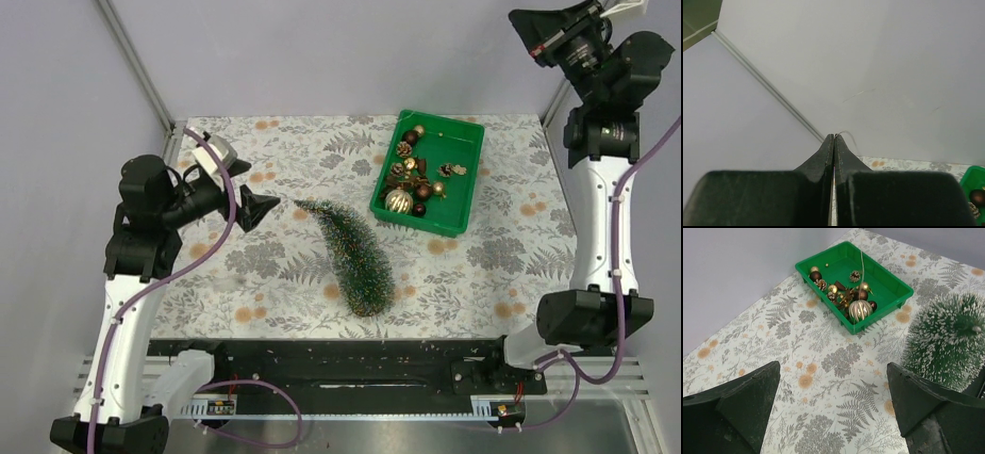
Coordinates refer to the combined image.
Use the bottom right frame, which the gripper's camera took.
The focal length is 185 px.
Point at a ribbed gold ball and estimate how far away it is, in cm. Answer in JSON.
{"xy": [860, 310], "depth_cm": 53.7}
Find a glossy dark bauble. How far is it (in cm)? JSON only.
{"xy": [815, 275], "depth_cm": 67.5}
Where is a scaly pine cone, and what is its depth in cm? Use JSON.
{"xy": [855, 275], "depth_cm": 67.0}
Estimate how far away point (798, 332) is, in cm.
60.1
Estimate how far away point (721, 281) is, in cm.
55.2
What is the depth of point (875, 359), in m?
0.529
